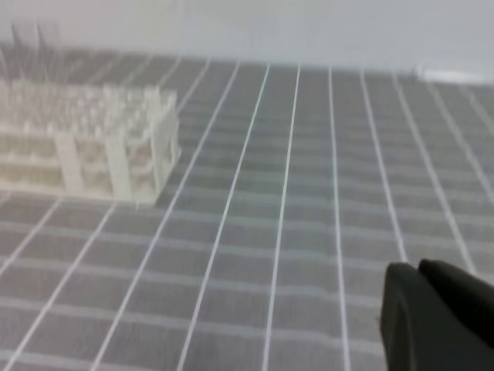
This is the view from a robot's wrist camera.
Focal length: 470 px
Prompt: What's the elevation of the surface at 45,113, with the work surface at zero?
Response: 2.7 inches

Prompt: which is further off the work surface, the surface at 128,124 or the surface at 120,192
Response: The surface at 128,124

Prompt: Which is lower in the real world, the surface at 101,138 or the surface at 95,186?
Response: The surface at 95,186

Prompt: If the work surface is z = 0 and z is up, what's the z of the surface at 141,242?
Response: 0.0 inches

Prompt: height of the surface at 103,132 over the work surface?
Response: 2.7 inches

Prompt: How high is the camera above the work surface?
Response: 9.2 inches

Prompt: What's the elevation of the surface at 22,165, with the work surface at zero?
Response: 1.3 inches

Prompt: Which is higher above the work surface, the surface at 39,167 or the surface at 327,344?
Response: The surface at 39,167

